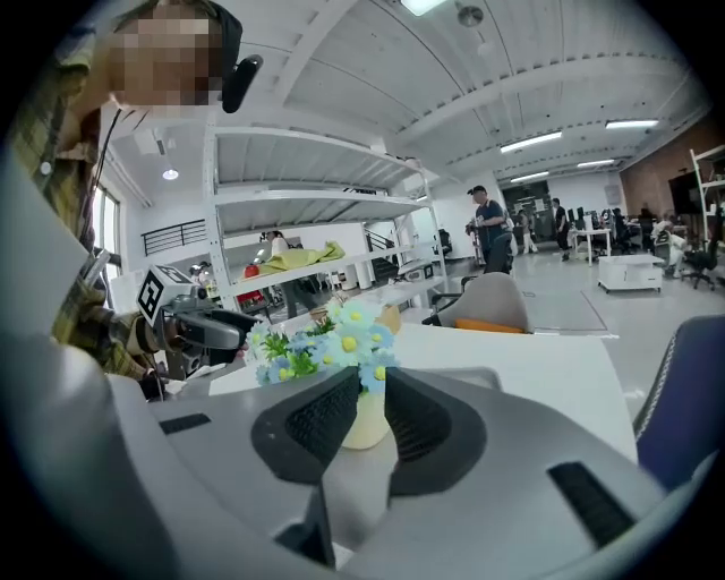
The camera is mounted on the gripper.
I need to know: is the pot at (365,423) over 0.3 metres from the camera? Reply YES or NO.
NO.
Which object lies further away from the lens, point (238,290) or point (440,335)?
Point (238,290).
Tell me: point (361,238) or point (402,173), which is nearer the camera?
Point (402,173).
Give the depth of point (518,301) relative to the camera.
0.61 metres.
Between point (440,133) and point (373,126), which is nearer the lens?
Point (373,126).
